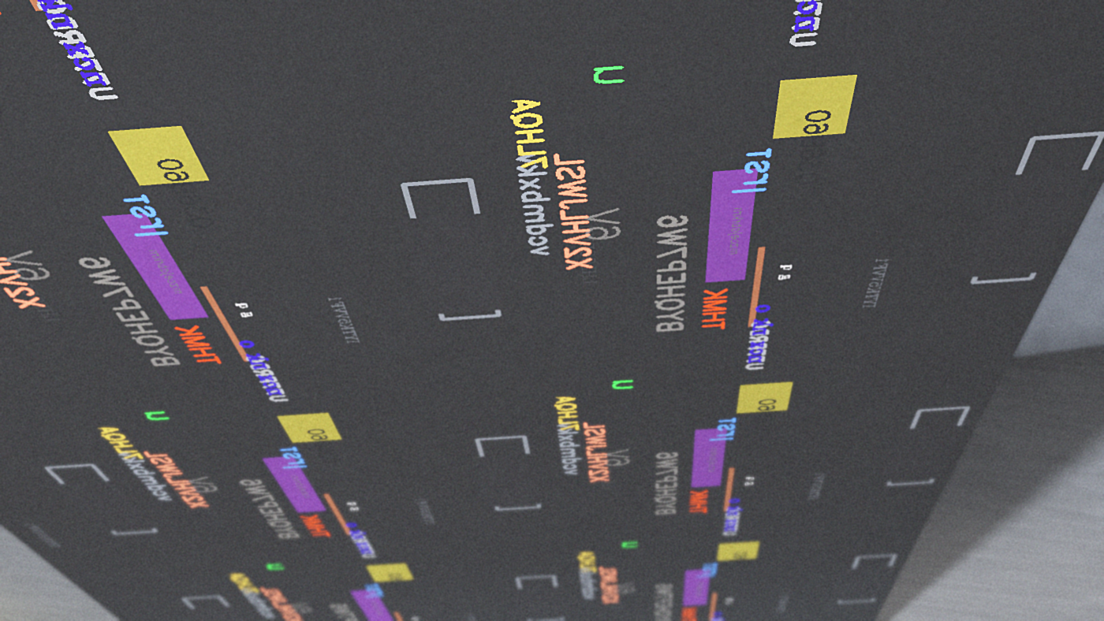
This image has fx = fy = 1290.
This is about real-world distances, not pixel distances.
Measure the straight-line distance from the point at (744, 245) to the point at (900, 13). ~4.5 cm
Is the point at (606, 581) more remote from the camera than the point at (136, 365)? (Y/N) Y
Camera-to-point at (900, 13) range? ~13.5 cm
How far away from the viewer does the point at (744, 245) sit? ~17.3 cm
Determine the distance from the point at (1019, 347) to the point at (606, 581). ~16.2 cm
